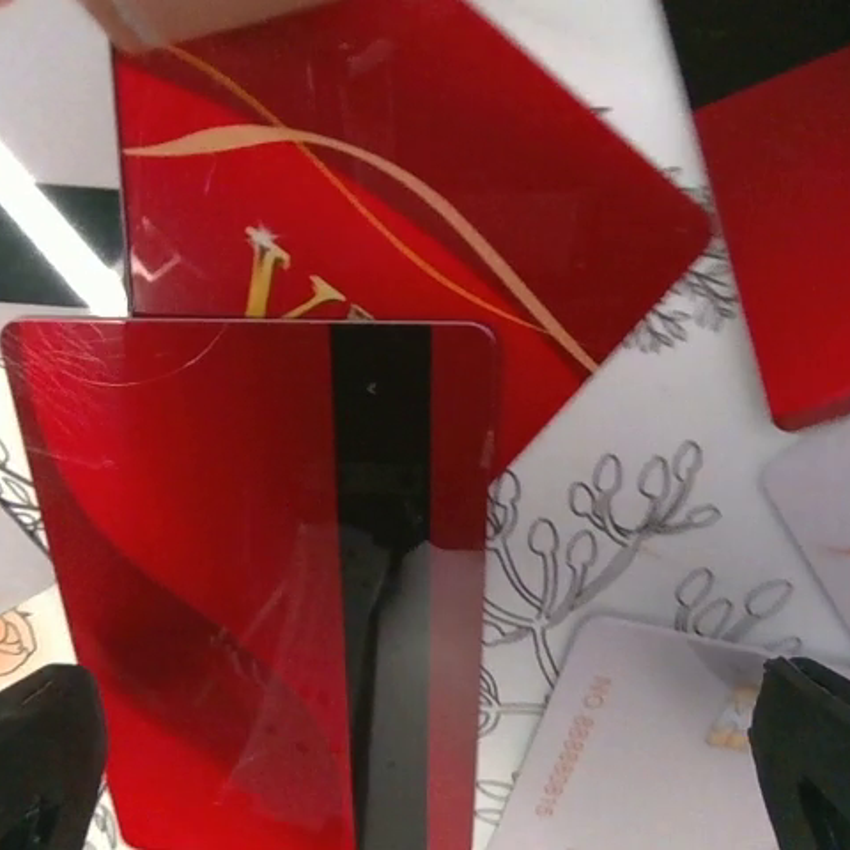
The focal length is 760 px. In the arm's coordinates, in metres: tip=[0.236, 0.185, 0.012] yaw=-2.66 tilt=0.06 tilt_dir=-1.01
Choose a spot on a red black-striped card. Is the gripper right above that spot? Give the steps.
Red black-striped card: at (262, 452)
Where the gripper would land: (435, 672)
Error right in the image ≈ -0.019 m
Error up in the image ≈ 0.033 m
Image right, in the arm's axes = (cos(yaw), sin(yaw)) = (cos(-2.66), sin(-2.66)) = (-0.886, -0.463)
Image up, in the arm's axes = (-sin(yaw), cos(yaw)) = (0.463, -0.886)
Move = error right × image right + error up × image up = -0.019 × (-0.886, -0.463) + 0.033 × (0.463, -0.886) = (0.032, -0.020) m
Target = tip + move = (0.236, 0.185) + (0.032, -0.020) = (0.268, 0.165) m
Distance to move = √(0.032² + (-0.020)²) = 0.038 m
Lined up (within 0.02 m)? 0.038 ≥ 0.02, so no
